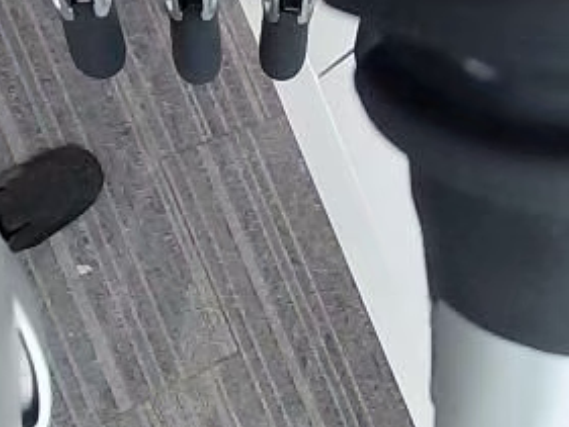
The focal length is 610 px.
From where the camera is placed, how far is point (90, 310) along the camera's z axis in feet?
1.914

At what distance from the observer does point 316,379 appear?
2.164ft

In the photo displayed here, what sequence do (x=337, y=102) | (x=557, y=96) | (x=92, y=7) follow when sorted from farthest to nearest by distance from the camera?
(x=337, y=102), (x=92, y=7), (x=557, y=96)

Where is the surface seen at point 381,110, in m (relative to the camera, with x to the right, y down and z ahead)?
(0.010, -0.011, 0.065)

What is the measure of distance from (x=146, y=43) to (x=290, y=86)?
0.152 metres

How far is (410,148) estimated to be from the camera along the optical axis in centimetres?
6.2

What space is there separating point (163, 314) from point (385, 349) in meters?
0.243

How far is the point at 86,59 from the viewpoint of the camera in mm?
180

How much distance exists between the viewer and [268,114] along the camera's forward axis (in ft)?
2.152

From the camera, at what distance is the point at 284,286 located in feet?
2.140

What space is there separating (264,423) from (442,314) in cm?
59.8

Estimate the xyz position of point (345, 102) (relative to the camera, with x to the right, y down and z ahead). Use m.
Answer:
(0.055, -0.100, 0.539)

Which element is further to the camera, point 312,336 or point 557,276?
point 312,336

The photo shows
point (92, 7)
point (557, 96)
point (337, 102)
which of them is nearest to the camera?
point (557, 96)

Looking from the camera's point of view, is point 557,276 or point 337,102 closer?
point 557,276

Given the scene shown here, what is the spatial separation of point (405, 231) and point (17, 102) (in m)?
0.372

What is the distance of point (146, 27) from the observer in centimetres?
61.2

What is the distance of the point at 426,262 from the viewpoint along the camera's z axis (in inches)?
2.79

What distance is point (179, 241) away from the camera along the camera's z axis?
0.615m

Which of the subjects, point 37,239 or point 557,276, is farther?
point 37,239

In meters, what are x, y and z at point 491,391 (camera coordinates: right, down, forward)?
(0.022, 0.019, 0.067)

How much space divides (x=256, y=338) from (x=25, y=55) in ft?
1.154

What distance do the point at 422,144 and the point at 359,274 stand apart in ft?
2.010
